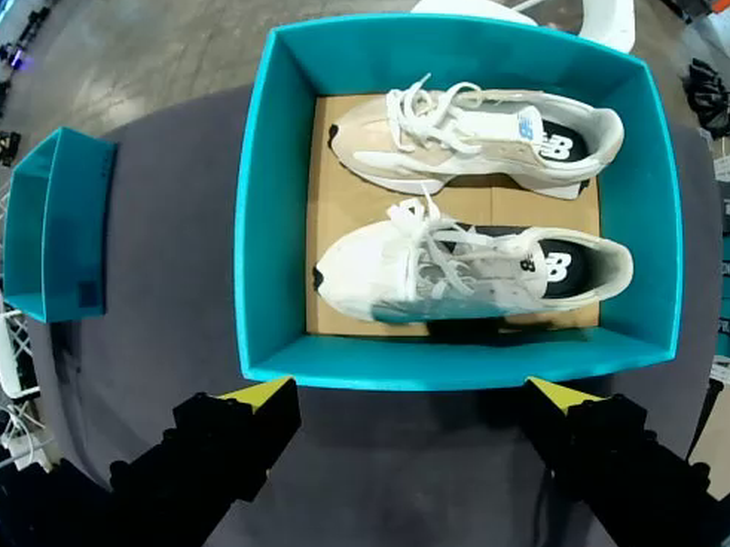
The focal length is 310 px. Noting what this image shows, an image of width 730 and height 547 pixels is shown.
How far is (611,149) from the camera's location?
0.192m

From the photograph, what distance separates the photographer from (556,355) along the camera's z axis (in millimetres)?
221

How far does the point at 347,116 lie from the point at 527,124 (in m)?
0.171

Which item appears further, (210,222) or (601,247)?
(210,222)

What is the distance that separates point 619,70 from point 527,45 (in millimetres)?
110

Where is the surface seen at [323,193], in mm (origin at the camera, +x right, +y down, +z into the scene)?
(-48, -89, 344)

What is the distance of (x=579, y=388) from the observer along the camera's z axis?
0.308 meters

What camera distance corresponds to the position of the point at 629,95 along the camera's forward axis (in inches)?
7.86

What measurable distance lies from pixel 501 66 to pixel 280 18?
1581mm

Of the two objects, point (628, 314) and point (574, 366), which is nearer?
point (574, 366)

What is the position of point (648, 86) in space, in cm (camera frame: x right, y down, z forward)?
(26.5, -18.4, 16.4)

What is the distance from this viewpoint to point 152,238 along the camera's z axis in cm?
38.9

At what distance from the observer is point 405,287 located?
25.3 cm

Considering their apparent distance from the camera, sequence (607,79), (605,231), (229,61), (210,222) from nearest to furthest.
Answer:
(607,79), (605,231), (210,222), (229,61)

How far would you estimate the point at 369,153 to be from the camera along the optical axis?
275 mm

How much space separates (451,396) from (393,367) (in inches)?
5.84

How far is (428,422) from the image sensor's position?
0.339 m

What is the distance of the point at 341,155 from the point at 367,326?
0.180m

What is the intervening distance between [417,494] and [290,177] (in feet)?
1.375

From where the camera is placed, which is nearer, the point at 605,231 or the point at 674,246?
the point at 674,246

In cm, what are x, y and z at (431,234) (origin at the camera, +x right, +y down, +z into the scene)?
(5.4, -3.2, 24.8)

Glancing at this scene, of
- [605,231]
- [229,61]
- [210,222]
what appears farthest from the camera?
[229,61]

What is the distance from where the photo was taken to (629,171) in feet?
0.753
